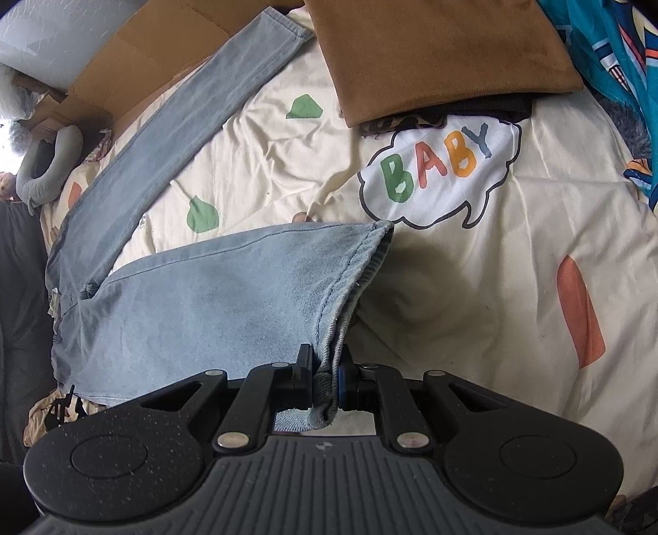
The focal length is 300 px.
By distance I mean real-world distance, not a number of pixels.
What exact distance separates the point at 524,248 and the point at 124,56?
856 mm

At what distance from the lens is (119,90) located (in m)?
0.57

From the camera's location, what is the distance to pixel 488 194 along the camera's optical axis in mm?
243

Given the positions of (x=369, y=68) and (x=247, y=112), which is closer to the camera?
(x=369, y=68)

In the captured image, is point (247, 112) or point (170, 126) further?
point (170, 126)

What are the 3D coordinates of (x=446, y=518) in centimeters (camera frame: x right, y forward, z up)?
(1.9, 3.5, -3.8)

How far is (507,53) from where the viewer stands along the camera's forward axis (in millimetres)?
194

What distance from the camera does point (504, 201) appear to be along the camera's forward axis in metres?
0.24

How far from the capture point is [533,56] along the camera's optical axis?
0.18 meters

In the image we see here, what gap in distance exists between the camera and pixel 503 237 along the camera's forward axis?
237mm

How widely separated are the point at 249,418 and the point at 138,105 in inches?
36.58

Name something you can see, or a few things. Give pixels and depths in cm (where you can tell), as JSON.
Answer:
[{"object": "brown cardboard", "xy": [136, 45]}, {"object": "cream printed bedsheet", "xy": [473, 288], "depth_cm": 24.1}]

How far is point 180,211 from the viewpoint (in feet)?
1.42

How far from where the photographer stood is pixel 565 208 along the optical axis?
208 mm

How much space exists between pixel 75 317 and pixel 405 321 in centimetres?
73.0

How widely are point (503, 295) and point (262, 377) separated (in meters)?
0.23

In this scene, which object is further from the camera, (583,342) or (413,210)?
(413,210)

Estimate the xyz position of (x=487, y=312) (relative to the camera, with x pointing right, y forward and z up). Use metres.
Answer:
(0.138, 0.235, -0.027)
